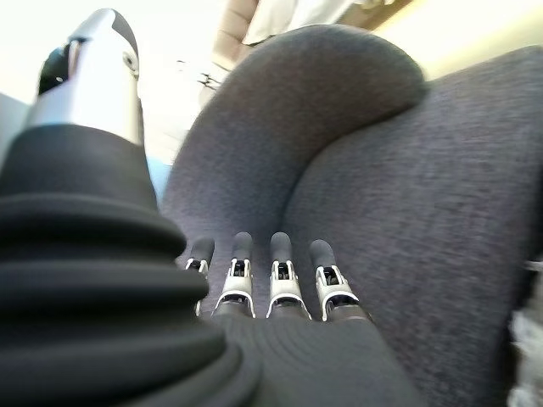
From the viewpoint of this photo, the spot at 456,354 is 31.1 centimeters away.
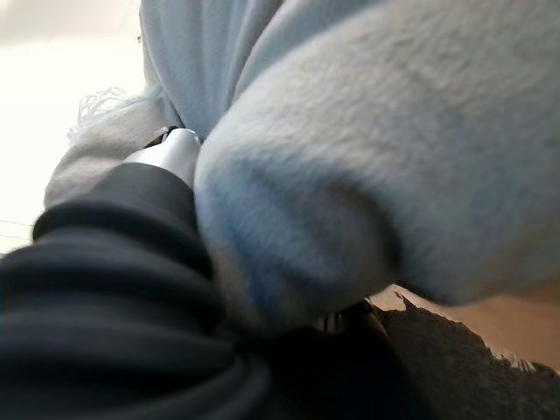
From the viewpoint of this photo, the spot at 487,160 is 4.9 centimeters away.
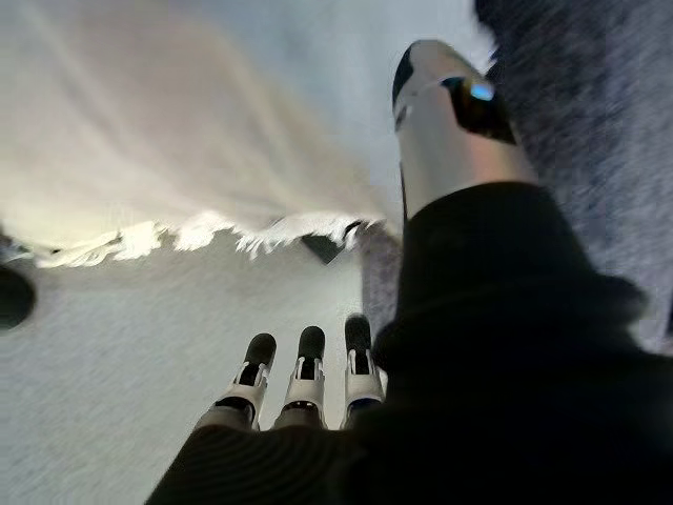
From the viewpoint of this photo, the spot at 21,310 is 23.4 centimeters away.
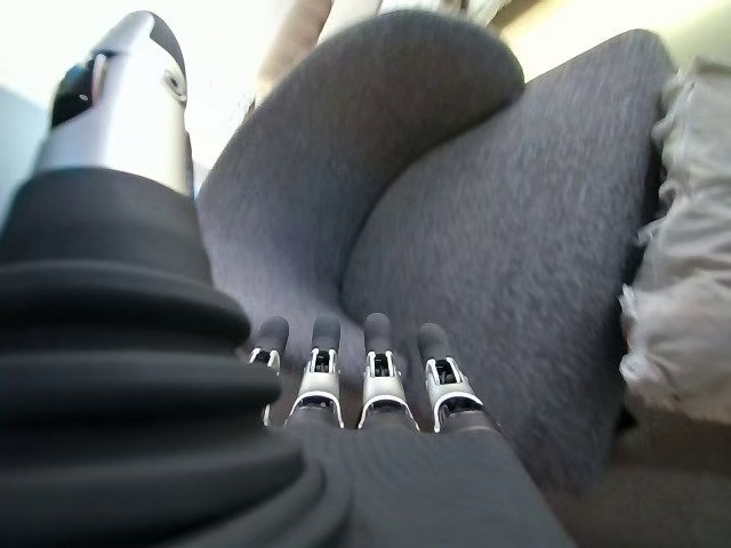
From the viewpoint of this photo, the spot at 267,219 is 80.2 centimeters away.
